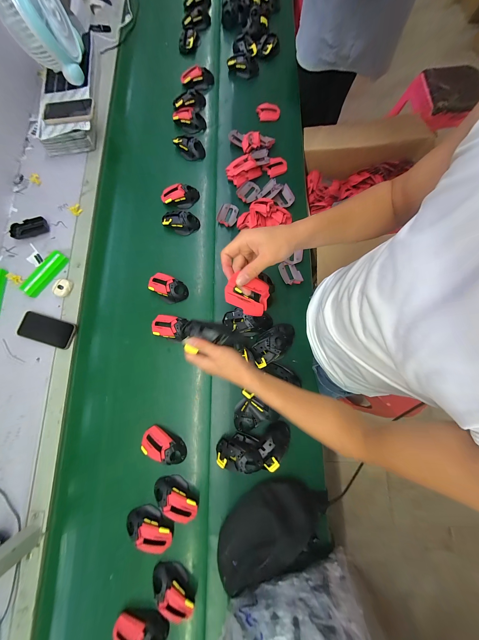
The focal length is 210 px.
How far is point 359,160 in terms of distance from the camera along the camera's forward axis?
797mm

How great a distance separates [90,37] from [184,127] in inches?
20.40

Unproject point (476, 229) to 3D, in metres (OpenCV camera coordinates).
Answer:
(0.196, -0.074, 0.174)

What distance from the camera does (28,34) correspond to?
57.3 centimetres

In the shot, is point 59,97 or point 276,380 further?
point 59,97

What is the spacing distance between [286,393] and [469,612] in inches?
63.48

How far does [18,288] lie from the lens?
61.6 cm

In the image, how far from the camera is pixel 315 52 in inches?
26.45

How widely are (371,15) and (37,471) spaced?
4.856 ft

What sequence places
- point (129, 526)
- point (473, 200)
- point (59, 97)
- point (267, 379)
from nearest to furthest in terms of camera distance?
point (473, 200), point (267, 379), point (129, 526), point (59, 97)

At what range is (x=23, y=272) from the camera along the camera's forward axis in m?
0.655

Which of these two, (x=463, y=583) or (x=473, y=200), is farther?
(x=463, y=583)

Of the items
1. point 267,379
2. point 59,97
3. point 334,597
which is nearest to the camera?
point 267,379

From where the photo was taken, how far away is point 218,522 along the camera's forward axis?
1.690ft

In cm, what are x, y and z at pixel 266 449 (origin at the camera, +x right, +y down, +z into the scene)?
(6.5, 31.2, 50.6)

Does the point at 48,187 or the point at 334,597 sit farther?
the point at 48,187

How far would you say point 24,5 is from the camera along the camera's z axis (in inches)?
21.21

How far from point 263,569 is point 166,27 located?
2.045 metres

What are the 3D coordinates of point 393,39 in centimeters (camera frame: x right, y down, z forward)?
(46.9, -85.5, 64.2)

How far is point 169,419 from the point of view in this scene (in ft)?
1.867

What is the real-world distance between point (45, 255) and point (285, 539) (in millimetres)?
996

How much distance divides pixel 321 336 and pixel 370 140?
787mm

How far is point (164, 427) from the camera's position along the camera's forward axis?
1.853 ft
